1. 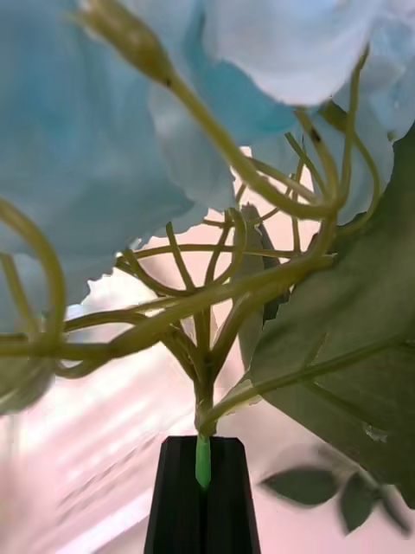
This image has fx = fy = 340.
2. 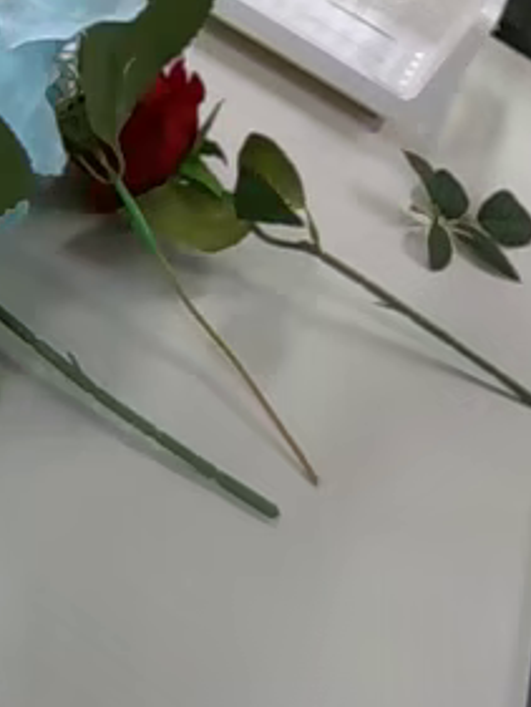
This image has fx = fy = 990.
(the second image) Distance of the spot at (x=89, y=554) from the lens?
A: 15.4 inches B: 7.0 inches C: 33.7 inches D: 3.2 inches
A: 15.4 inches
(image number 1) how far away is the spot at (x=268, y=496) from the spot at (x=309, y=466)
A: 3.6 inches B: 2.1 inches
B: 2.1 inches
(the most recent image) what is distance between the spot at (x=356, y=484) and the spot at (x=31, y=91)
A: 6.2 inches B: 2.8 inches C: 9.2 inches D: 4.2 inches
C: 9.2 inches
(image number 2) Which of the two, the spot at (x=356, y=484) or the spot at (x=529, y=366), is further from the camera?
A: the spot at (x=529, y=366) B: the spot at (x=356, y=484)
A: the spot at (x=529, y=366)
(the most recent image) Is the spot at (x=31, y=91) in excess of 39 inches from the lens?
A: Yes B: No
B: No
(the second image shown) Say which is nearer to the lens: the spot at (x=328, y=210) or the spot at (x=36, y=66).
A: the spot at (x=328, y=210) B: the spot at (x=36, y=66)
B: the spot at (x=36, y=66)
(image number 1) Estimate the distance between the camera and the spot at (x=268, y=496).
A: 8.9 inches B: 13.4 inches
B: 13.4 inches
